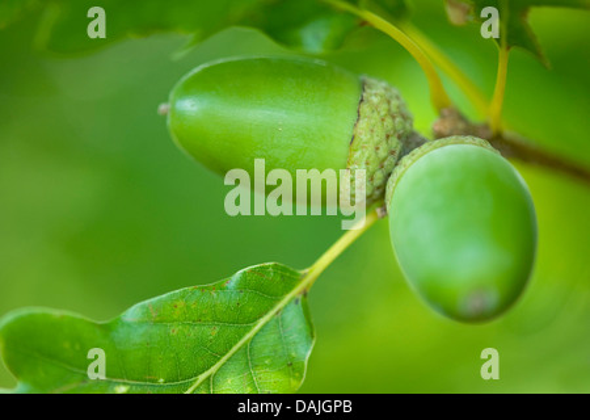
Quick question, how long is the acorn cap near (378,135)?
0.014 meters

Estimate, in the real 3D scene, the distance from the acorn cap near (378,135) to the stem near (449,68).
0.019 meters

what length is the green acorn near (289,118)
0.026 meters

